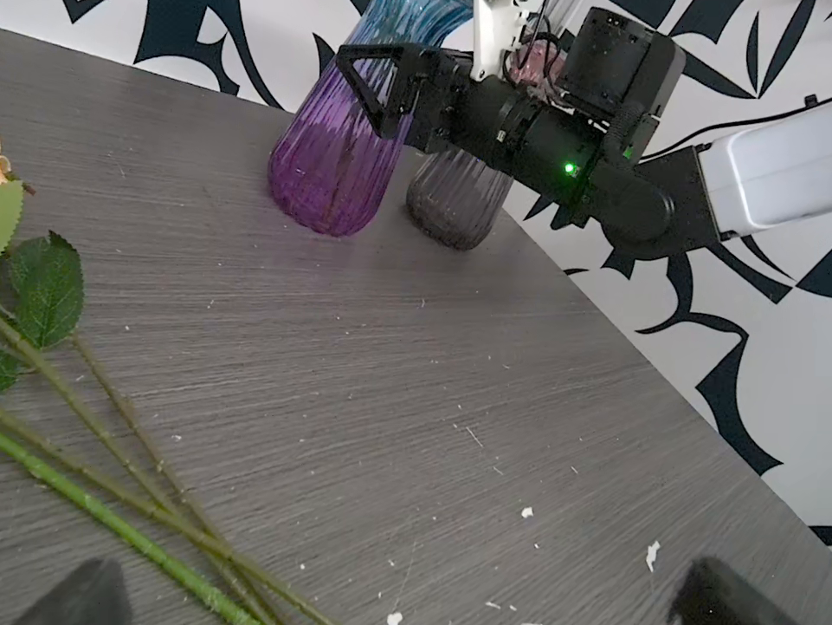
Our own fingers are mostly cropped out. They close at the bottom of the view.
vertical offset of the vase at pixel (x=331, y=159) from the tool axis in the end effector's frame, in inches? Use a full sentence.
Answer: The up/down offset of the vase at pixel (x=331, y=159) from the tool axis, in the end effector's frame, is 2.3 inches down.
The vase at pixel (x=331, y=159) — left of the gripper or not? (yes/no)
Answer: Yes.
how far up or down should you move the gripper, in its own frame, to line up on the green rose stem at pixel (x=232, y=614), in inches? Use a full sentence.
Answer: The TCP, moving up or down in the gripper's frame to center on the green rose stem at pixel (x=232, y=614), needs to go 5.3 inches down.
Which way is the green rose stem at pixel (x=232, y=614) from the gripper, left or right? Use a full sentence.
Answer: Relative to the end effector, the green rose stem at pixel (x=232, y=614) falls on the left.
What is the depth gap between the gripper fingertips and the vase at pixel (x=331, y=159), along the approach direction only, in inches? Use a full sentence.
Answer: The axial distance from the jaws to the vase at pixel (x=331, y=159) is 16.5 inches.
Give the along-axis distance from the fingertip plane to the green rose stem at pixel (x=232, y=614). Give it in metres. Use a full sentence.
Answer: For the fingertips to be even with the green rose stem at pixel (x=232, y=614), the arm must advance 0.089 metres.
